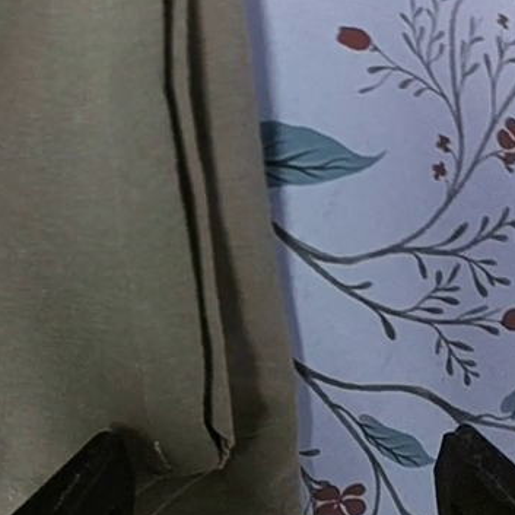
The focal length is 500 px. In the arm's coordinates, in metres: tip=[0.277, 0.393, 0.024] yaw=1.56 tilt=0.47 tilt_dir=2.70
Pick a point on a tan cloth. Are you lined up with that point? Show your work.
Tan cloth: at (66, 277)
Going straight down, the gripper lands at: (278, 441)
Offset right in the picture ≈ -0.040 m
Offset up in the picture ≈ 0.040 m
Picture right, in the arm's axes = (cos(yaw), sin(yaw)) = (cos(1.56), sin(1.56)) = (0.011, 1.000)
Picture up, in the arm's axes = (-sin(yaw), cos(yaw)) = (-1.000, 0.011)
Move = offset right × picture right + offset up × picture up = -0.040 × (0.011, 1.000) + 0.040 × (-1.000, 0.011) = (-0.040, -0.040) m
New position = tip + move = (0.277, 0.393) + (-0.040, -0.040) = (0.237, 0.353) m
Distance to move = √((-0.040)² + (-0.040)²) = 0.057 m
Lined up (within 0.02 m)? 0.057 ≥ 0.02, so no
